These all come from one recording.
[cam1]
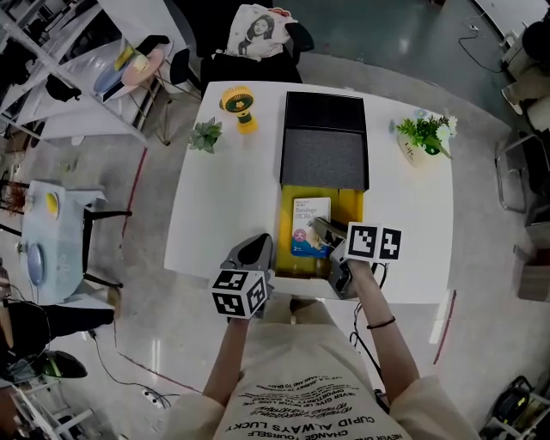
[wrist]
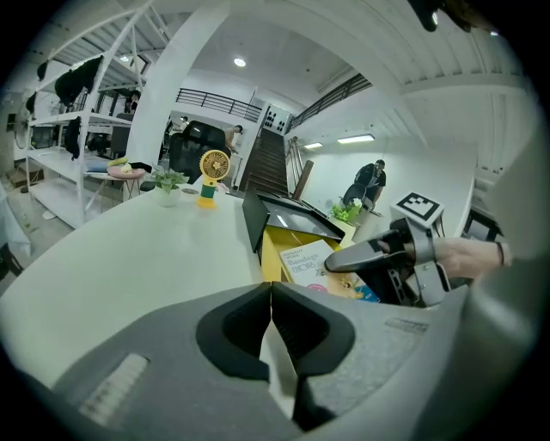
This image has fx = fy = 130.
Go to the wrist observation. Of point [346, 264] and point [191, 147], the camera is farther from point [191, 147].
